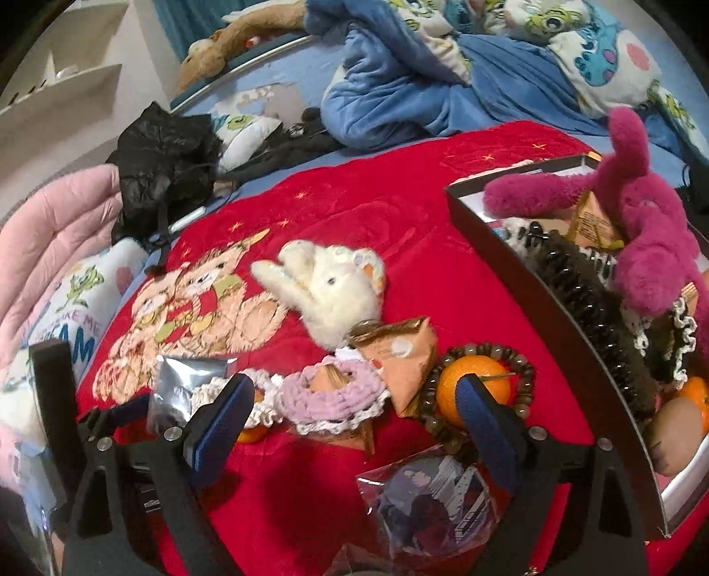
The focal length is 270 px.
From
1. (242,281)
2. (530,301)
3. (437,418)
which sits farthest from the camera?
(242,281)

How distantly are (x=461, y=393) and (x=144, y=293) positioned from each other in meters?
0.542

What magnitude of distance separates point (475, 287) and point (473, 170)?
0.247 m

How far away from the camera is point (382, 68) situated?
0.479 meters

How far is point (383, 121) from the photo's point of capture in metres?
0.531

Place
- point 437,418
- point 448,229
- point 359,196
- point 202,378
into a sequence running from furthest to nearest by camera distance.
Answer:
point 359,196 → point 448,229 → point 202,378 → point 437,418

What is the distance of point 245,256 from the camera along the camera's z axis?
0.364 metres

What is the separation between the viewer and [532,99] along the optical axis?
0.422 metres

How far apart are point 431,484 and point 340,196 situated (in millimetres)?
400

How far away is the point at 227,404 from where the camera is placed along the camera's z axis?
0.085m

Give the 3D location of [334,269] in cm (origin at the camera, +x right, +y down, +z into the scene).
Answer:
(-1.3, -2.1, 18.4)

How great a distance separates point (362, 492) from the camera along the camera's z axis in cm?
11.7

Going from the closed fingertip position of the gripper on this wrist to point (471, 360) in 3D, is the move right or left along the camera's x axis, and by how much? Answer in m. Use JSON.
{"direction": "right", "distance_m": 0.059}

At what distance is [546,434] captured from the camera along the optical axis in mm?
61

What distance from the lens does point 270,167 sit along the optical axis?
0.772 metres

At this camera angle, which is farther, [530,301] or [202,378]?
[202,378]

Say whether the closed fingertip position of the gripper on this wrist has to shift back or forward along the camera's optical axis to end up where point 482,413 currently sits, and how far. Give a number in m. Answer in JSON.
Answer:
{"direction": "back", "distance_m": 0.047}

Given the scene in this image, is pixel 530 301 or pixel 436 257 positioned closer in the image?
pixel 530 301

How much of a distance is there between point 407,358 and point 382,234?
0.191 meters

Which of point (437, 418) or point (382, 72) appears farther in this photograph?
point (382, 72)

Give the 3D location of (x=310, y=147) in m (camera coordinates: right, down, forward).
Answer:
(-0.132, -0.473, 0.742)

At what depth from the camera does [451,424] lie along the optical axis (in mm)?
118

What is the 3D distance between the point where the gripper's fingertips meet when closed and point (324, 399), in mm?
19

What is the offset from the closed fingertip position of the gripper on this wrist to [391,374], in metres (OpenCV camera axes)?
(0.018, 0.001, 0.004)

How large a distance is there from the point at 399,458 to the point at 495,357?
77mm

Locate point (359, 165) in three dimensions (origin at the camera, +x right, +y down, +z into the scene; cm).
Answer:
(1.1, -25.9, 47.8)

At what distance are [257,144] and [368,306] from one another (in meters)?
1.042
